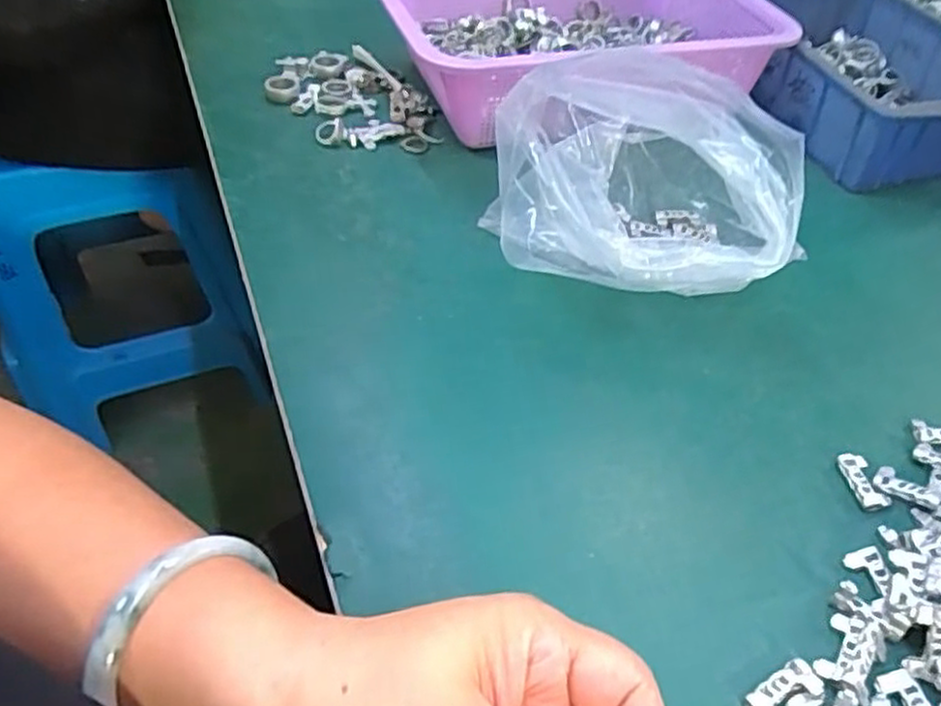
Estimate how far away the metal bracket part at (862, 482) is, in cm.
35.7
